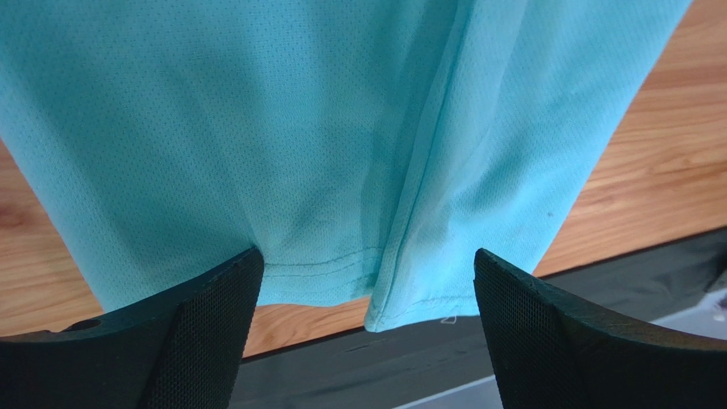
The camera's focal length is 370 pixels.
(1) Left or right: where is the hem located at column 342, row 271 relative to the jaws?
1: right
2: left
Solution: 2
